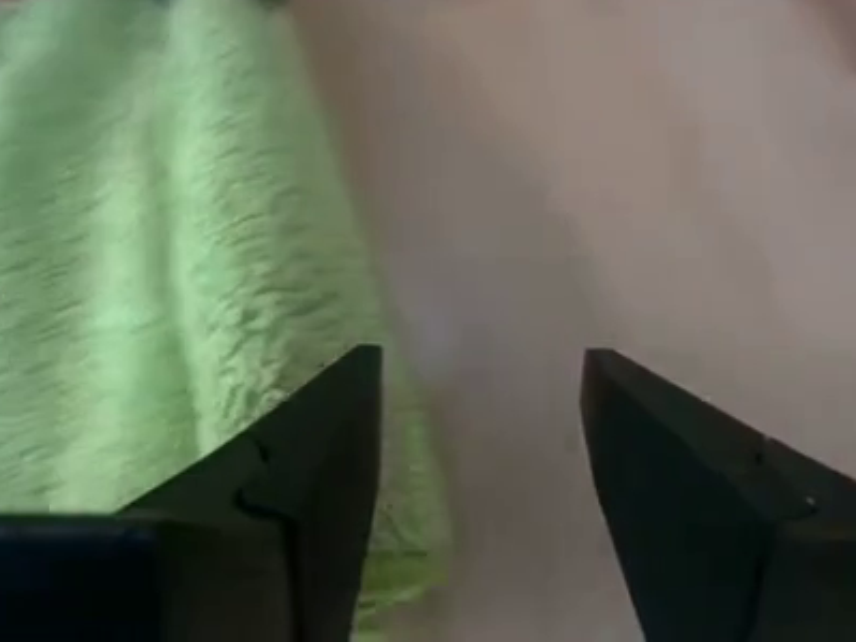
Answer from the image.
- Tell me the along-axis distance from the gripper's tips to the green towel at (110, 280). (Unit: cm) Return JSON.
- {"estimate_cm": 4.1}
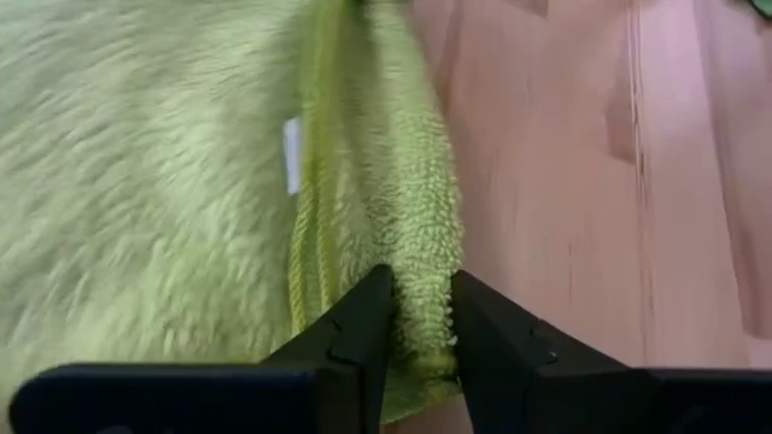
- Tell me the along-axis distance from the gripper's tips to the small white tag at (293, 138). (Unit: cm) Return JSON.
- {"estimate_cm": 1.9}
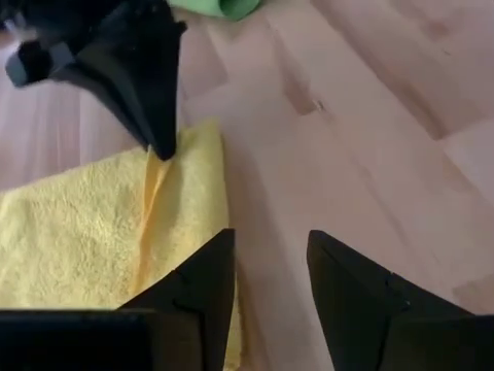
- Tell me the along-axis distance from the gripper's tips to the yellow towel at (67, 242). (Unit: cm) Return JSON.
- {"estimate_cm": 8.5}
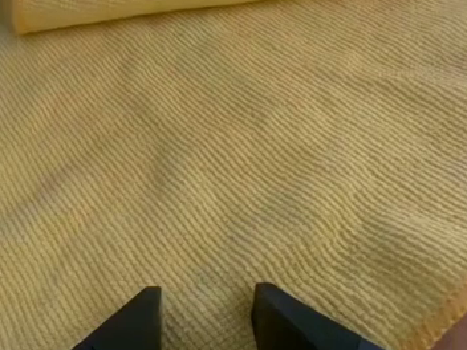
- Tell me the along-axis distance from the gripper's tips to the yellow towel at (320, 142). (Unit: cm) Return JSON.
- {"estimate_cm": 3.4}
